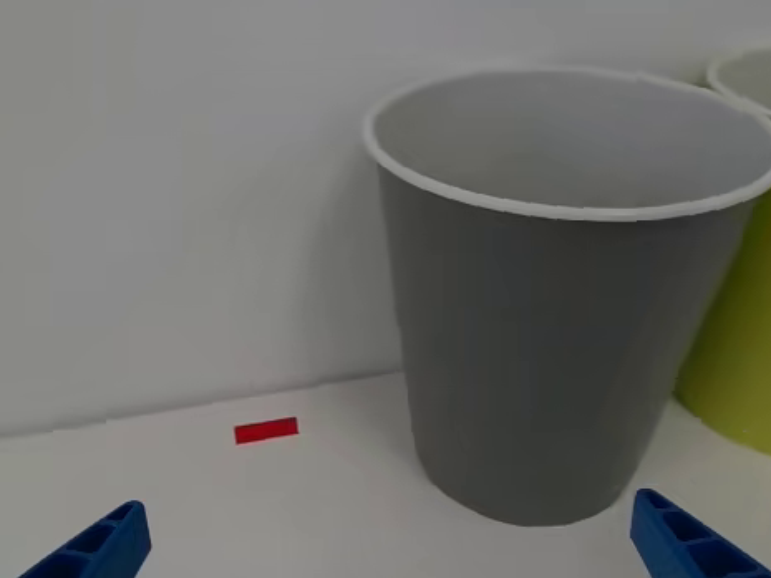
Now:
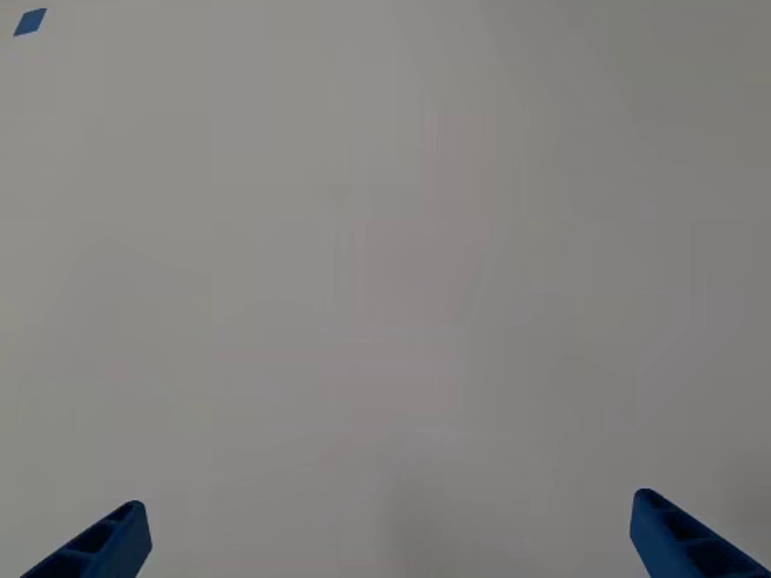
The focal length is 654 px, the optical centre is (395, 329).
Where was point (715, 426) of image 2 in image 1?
out of view
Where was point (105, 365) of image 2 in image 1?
out of view
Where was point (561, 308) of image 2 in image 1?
out of view
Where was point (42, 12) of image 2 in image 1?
out of view
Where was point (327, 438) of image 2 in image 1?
out of view
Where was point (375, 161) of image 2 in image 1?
out of view
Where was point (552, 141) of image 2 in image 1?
out of view
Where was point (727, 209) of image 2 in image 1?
out of view
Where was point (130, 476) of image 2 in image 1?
out of view
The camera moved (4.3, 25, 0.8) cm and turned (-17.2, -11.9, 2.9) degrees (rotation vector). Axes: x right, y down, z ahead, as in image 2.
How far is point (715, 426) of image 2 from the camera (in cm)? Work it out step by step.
Match in image 1: out of view, so can't triangulate
Depth by eye ≈ 18.2 cm
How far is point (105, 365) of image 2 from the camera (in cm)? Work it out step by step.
Match in image 1: out of view, so can't triangulate
Depth by eye ≈ 24.3 cm
